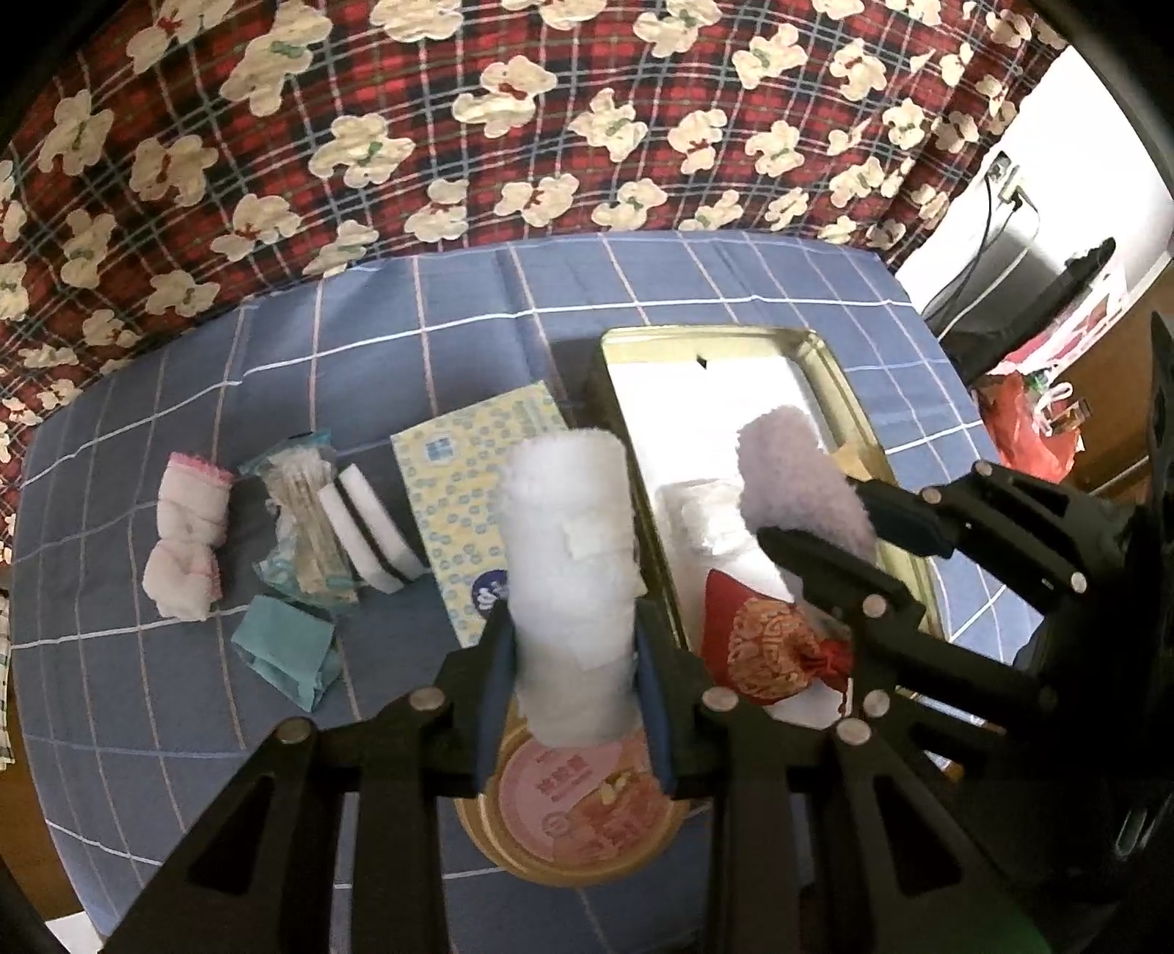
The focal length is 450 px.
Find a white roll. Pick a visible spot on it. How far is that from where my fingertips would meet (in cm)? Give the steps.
Where the fingertips would meet: pixel (573, 617), depth ≈ 13.1 cm
White roll: pixel (564, 505), depth ≈ 10.4 cm
Ahead = object depth - fingertip depth = 10.4 - 13.1 = -2.7 cm
Right of the fingertips ≈ -0.2 cm
Down from the fingertips ≈ -3.4 cm
Total distance = √(ahead² + right² + down²) = √((-2.7)² + (-0.2)² + (-3.4)²) = 4.3 cm
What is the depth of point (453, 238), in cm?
35.6
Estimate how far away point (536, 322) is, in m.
0.333
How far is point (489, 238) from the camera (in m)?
0.368
